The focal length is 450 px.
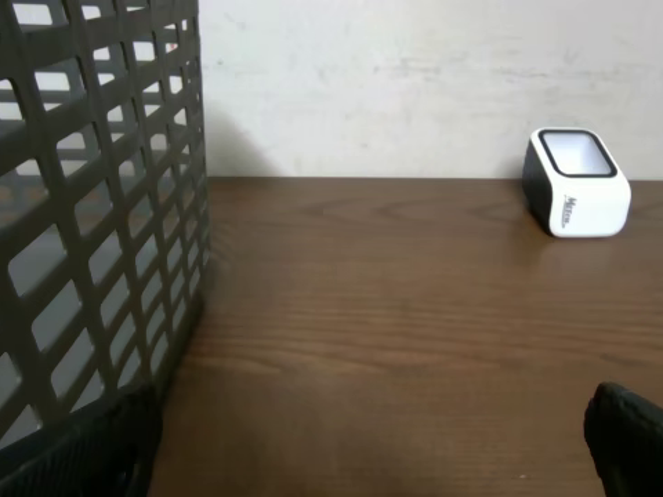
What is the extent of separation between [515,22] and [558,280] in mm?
310

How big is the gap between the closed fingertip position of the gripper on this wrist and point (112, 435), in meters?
0.049

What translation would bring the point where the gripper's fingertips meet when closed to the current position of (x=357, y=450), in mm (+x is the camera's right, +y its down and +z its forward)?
(8, 88, 174)

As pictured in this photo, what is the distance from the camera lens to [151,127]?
0.246 m

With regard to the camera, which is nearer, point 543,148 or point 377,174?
point 543,148

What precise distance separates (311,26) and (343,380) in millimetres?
402

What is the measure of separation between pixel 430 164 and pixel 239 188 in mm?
254

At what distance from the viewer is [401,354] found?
0.336m

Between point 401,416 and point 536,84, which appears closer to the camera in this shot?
point 401,416

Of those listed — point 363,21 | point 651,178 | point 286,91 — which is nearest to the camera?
point 363,21

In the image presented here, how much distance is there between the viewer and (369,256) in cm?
45.1

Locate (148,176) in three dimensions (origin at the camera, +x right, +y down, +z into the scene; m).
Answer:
(-0.097, -0.039, 0.247)

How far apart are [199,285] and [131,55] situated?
0.212 m

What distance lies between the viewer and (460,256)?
44.6 centimetres

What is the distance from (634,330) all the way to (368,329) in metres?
0.222

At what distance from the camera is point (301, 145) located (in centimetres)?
59.3

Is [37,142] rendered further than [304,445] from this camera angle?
No

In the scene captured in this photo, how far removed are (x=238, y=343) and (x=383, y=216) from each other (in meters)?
0.240

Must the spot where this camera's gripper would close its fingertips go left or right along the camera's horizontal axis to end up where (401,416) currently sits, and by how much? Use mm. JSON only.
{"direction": "right", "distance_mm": 38}

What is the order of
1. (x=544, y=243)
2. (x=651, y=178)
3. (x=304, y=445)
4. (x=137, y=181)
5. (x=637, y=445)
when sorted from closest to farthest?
1. (x=637, y=445)
2. (x=137, y=181)
3. (x=304, y=445)
4. (x=544, y=243)
5. (x=651, y=178)

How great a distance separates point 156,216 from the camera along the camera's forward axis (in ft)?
0.862

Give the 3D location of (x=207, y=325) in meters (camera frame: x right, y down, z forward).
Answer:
(-0.098, 0.062, 0.369)

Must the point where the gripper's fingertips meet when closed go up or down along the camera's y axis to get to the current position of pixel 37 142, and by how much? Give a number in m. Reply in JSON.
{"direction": "up", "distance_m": 0.068}

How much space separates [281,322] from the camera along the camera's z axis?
370mm

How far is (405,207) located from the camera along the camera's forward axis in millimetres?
539

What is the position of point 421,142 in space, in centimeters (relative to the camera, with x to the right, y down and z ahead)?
(12.0, -14.0, 58.5)

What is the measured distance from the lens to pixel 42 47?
148 mm
